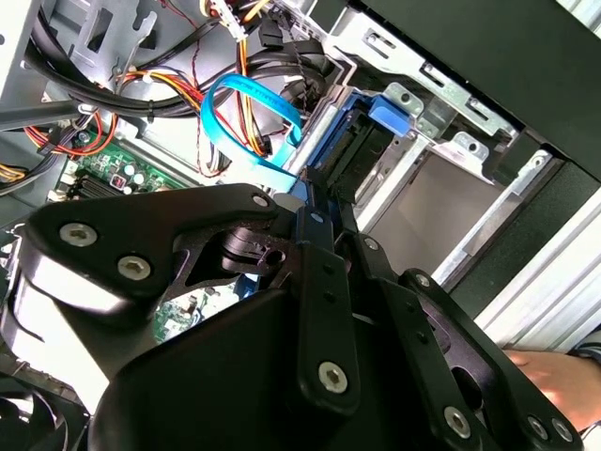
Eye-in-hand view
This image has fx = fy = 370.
- depth at the spot at pixel <476, 266>: 6.3 inches.
- depth separation the spot at pixel <327, 369> to the spot at pixel <559, 104>: 2.8 inches.
- the spot at pixel <408, 184> compared to the spot at pixel <380, 18>, nearer: The spot at pixel <380, 18>.
- the spot at pixel <198, 51> distance to camera: 11.2 inches.
- the spot at pixel <17, 307> distance from viewpoint: 2.9 inches.
